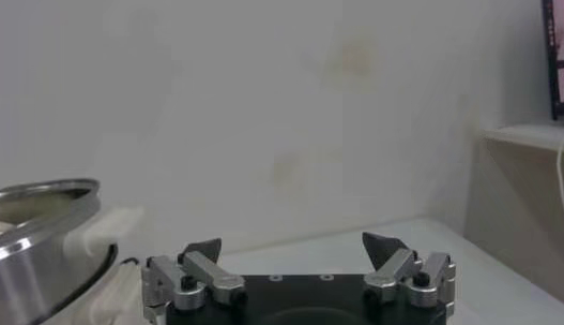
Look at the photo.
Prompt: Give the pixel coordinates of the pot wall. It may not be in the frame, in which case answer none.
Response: (5, 247)

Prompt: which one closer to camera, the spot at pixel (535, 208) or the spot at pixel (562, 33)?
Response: the spot at pixel (562, 33)

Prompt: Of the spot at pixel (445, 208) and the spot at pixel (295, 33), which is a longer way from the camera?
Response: the spot at pixel (445, 208)

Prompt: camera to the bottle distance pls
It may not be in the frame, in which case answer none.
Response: none

